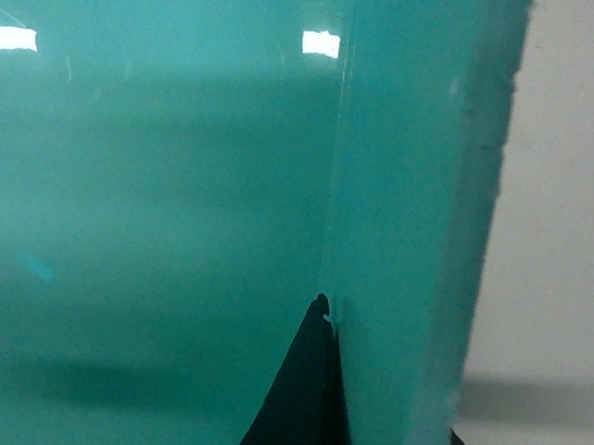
Which of point <300, 443> and point <100, 196> is at the greater distance from the camera?
=> point <100, 196>
Which of point <498, 17> and point <218, 276> is at the greater distance from the camera?
=> point <218, 276>
the depth at point <144, 328>? Report lengths in cm.
=> 15.2
Next, the distance between point <300, 443> and point <144, 328>. Report lengths in cm.
=> 9.8
I'd like the distance from the camera to point <194, 154>. Report lengths in cm.
=> 14.1
Where along the depth axis is point <164, 160>, counting from the camera? Report lengths in cm.
=> 14.2
